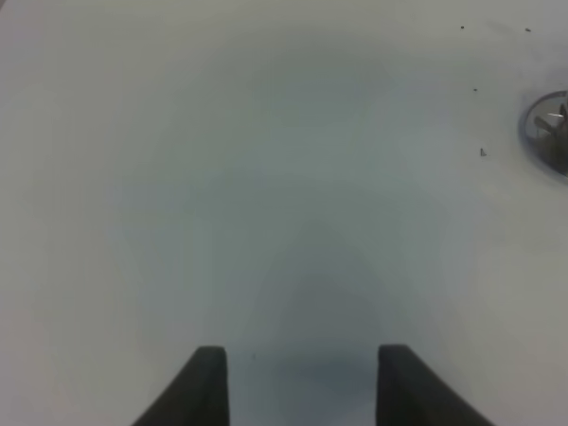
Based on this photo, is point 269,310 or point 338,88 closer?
point 269,310

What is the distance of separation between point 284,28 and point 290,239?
0.237 meters

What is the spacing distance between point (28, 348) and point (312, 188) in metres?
0.238

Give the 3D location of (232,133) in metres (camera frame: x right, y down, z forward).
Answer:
(-0.045, -0.069, 0.497)

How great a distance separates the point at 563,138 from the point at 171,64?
351 mm

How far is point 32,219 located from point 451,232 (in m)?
0.326

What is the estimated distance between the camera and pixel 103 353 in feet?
1.308

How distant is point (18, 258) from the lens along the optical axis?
440 millimetres

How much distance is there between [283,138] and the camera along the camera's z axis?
493mm

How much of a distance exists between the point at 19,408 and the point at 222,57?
0.342 metres

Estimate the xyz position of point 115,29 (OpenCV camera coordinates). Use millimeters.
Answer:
(-166, -181, 572)

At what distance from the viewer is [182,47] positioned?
1.823ft

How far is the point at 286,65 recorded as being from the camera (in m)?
0.539

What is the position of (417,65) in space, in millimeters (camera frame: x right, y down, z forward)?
(124, -136, 534)

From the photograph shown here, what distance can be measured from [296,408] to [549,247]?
0.725ft

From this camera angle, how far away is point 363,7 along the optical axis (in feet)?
1.908

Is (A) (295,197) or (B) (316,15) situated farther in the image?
(B) (316,15)

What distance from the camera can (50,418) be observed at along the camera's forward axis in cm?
37.7

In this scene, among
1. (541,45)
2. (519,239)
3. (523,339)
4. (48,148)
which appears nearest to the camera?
(523,339)

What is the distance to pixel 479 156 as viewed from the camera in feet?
1.562

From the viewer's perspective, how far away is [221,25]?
1.876 feet

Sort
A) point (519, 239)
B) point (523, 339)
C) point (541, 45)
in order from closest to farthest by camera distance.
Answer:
point (523, 339) → point (519, 239) → point (541, 45)

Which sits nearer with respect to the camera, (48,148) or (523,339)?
(523,339)
